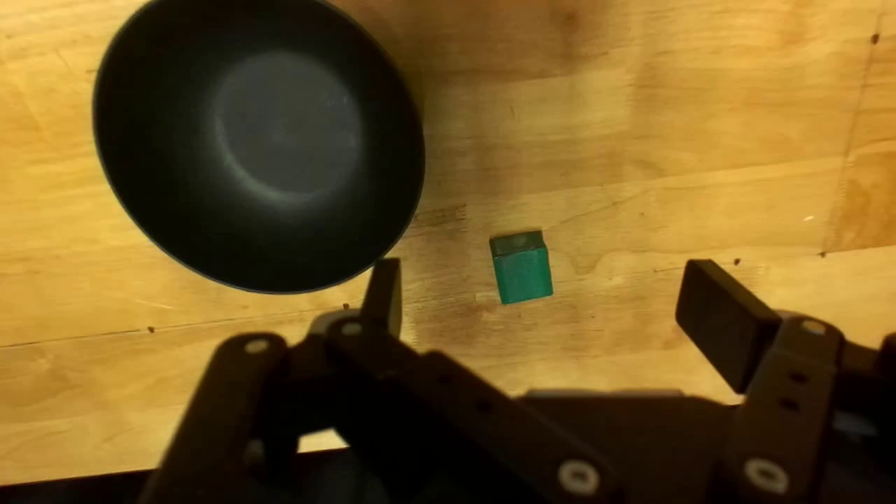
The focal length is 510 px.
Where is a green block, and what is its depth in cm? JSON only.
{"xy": [522, 274], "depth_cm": 35.9}
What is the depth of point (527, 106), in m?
0.334
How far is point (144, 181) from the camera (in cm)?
28.2
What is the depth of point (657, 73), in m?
0.325
